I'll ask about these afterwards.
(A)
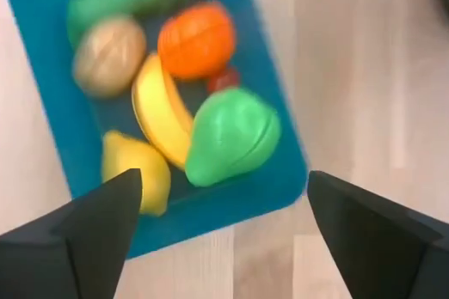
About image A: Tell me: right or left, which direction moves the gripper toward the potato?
left
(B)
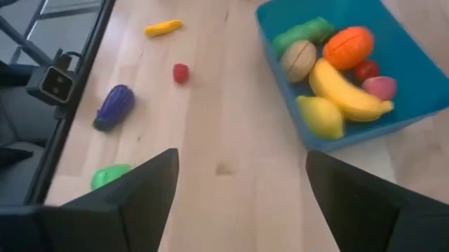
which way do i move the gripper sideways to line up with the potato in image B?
right
